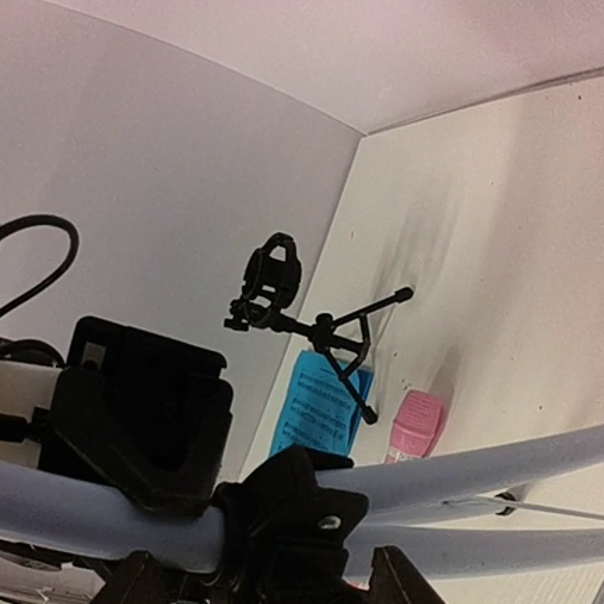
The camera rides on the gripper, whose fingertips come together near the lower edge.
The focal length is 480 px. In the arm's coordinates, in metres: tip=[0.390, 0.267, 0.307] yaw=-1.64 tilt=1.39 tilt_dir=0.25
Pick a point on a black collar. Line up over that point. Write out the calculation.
Black collar: pixel (284, 531)
Going straight down, the gripper lands at: (339, 581)
Offset right in the picture ~ -0.005 m
Offset up in the picture ~ 0.013 m
Picture right, in the arm's axes = (cos(yaw), sin(yaw)) = (cos(-1.64), sin(-1.64)) = (-0.069, -0.998)
Picture up, in the arm's axes = (-sin(yaw), cos(yaw)) = (0.998, -0.069)
Move = offset right * picture right + offset up * picture up = -0.005 * (-0.069, -0.998) + 0.013 * (0.998, -0.069) = (0.013, 0.004) m
New position = tip + move = (0.390, 0.267) + (0.013, 0.004) = (0.403, 0.271) m
Length of the move = sqrt(0.013**2 + 0.004**2) = 0.014 m
Already lined up (within 0.02 m)? 0.014 < 0.02, so yes
